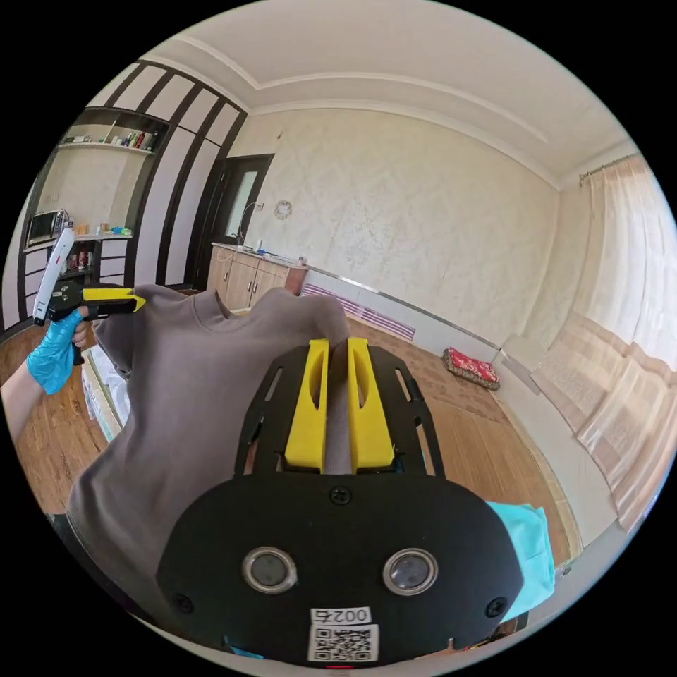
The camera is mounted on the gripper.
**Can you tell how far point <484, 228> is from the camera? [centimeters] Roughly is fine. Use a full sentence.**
Point <484, 228> lies at roughly 155 cm from the camera.

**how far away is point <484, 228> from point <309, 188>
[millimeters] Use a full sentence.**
In the real scene, point <309, 188> and point <484, 228> are separated by 2023 mm, point to point.

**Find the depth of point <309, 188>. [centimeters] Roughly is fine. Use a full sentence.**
From where the picture was taken, point <309, 188> is about 190 cm away.

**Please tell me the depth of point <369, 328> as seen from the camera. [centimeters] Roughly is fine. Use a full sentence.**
The distance between the lens and point <369, 328> is 200 cm.

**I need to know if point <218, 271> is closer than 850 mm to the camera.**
nope

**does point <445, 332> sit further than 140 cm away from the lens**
yep

